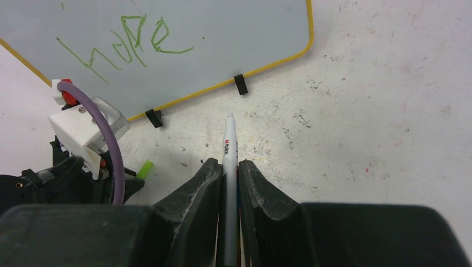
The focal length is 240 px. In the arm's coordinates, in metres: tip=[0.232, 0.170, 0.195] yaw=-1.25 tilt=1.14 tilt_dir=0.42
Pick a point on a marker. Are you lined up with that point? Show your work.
Marker: pixel (228, 222)
Where the gripper would land if it went straight down: (229, 162)
Offset right in the image ≈ 0.009 m
Offset up in the image ≈ -0.031 m
Image right, in the arm's axes = (cos(yaw), sin(yaw)) = (cos(-1.25), sin(-1.25)) = (0.315, -0.949)
Image up, in the arm's axes = (-sin(yaw), cos(yaw)) = (0.949, 0.315)
Move = offset right × image right + offset up × image up = 0.009 × (0.315, -0.949) + (-0.031) × (0.949, 0.315) = (-0.027, -0.018) m
Target = tip + move = (0.232, 0.170) + (-0.027, -0.018) = (0.205, 0.152) m
Length of the move = √((-0.027)² + (-0.018)²) = 0.032 m
Lined up (within 0.02 m)? 0.032 ≥ 0.02, so no
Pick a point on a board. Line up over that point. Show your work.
Board: pixel (146, 52)
Where the gripper would land if it went straight down: (229, 162)
Offset right in the image ≈ -0.129 m
Offset up in the image ≈ 0.156 m
Image right, in the arm's axes = (cos(yaw), sin(yaw)) = (cos(-1.25), sin(-1.25)) = (0.315, -0.949)
Image up, in the arm's axes = (-sin(yaw), cos(yaw)) = (0.949, 0.315)
Move = offset right × image right + offset up × image up = -0.129 × (0.315, -0.949) + 0.156 × (0.949, 0.315) = (0.107, 0.172) m
Target = tip + move = (0.232, 0.170) + (0.107, 0.172) = (0.339, 0.342) m
Length of the move = √(0.107² + 0.172²) = 0.203 m
Lined up to begin with (within 0.02 m)? 0.203 ≥ 0.02, so no
